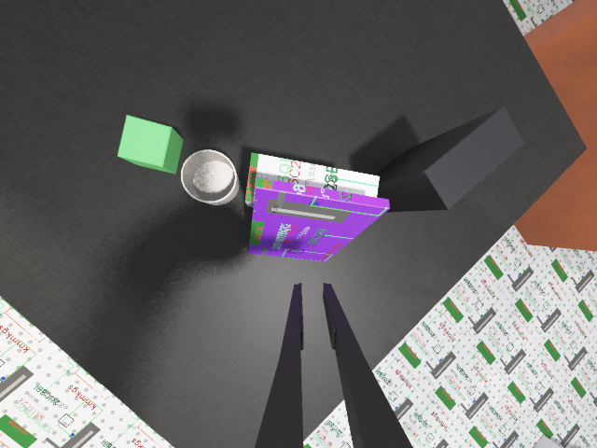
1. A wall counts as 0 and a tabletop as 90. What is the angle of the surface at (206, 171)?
90 degrees
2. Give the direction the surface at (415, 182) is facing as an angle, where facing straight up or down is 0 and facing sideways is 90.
90 degrees
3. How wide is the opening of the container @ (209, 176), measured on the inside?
42 millimetres
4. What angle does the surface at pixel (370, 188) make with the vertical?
90 degrees
